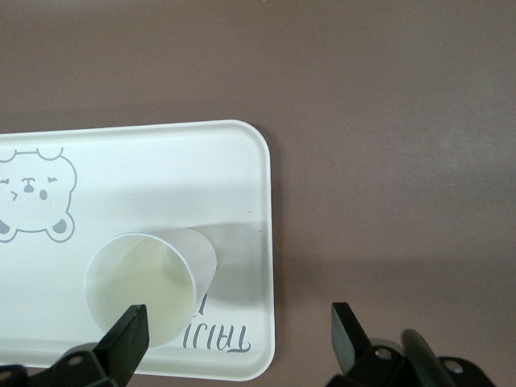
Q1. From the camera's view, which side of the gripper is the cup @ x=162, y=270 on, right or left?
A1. left

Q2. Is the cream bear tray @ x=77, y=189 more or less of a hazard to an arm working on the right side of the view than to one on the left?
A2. less

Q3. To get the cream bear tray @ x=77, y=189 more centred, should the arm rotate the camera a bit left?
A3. yes

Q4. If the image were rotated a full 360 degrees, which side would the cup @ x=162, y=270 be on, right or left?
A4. left

